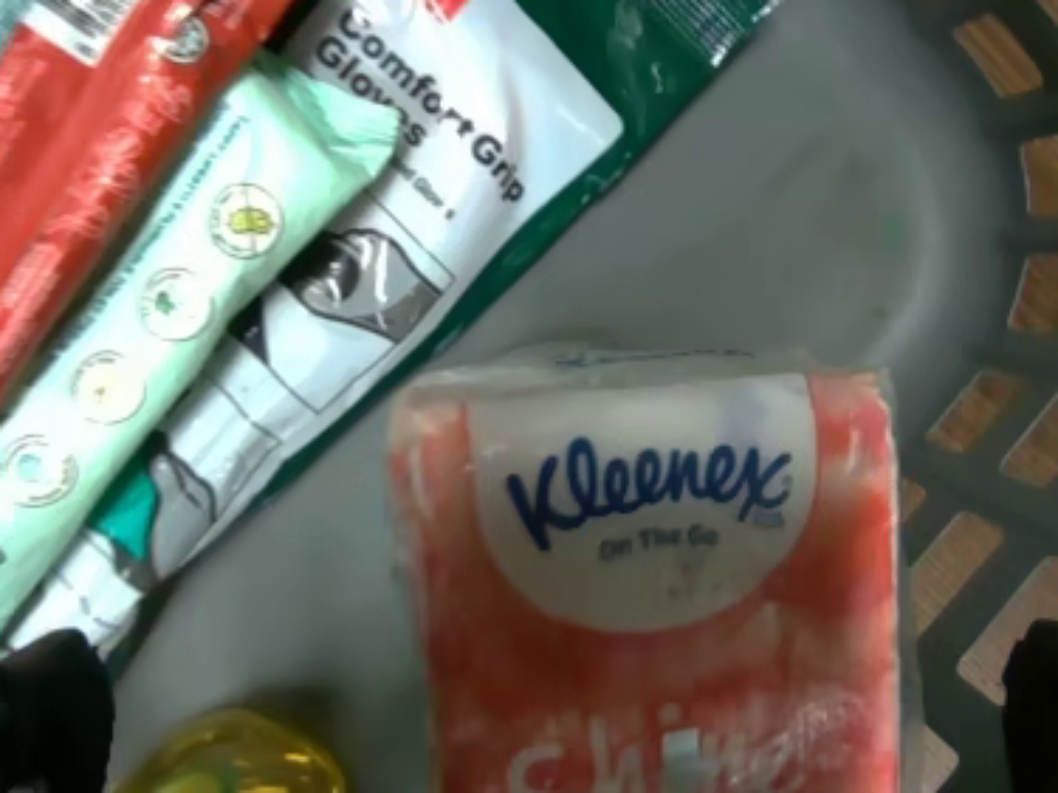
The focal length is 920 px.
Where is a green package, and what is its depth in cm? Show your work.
Pixel: (294, 142)
Opposite edges: (87, 299), (190, 383)
Span in the image = √((190 - 87)² + (383 - 299)²) = 133 px
Physical span ≈ 2.2 cm
Distance = focal length × physical span / span in the image = 920 × 2.2 / 133 = 15.2 cm
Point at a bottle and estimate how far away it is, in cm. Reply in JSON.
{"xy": [238, 791], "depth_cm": 17.0}
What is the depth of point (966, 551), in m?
0.17
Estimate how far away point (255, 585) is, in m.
0.20
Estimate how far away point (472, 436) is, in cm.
9.0
